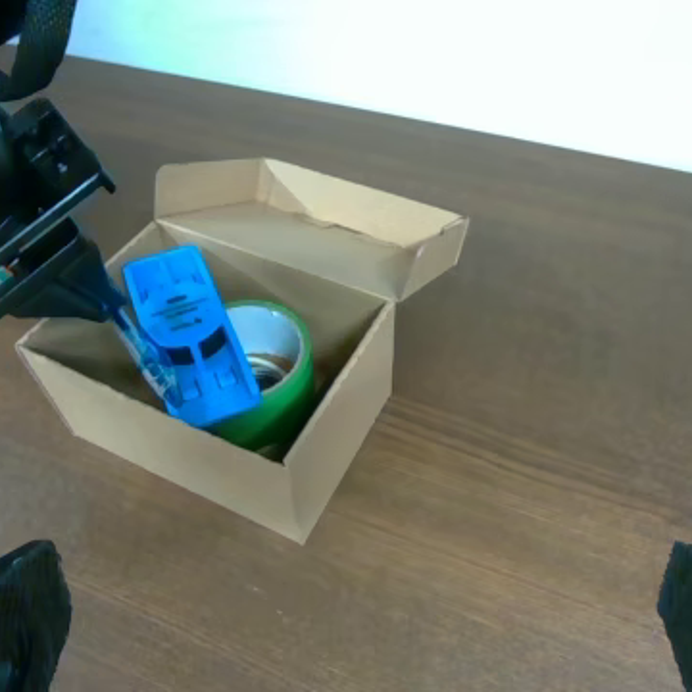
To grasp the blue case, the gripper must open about 51 millimeters.
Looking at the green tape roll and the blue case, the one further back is the green tape roll.
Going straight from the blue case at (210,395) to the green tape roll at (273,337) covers 78 millimeters.
